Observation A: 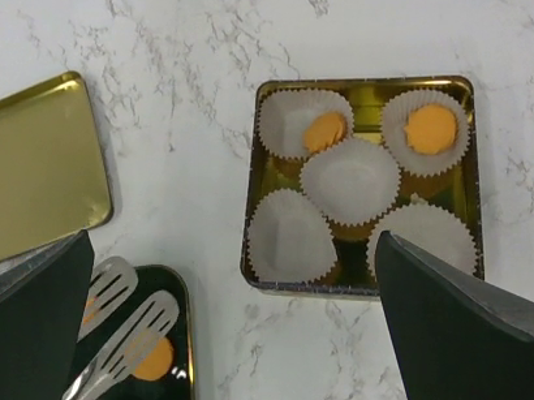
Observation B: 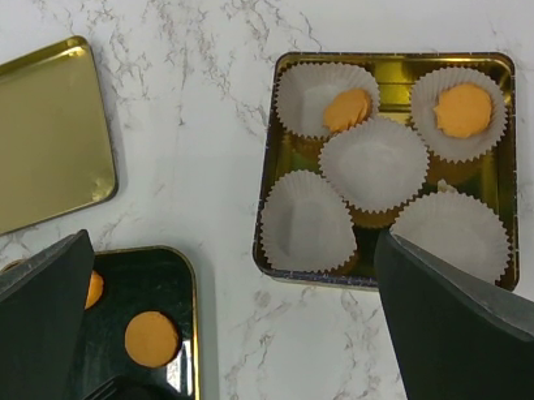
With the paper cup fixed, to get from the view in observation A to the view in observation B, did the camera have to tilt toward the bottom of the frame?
No.
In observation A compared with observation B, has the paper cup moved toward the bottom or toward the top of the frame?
Toward the top.
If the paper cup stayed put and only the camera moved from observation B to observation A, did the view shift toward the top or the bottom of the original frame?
The bottom.
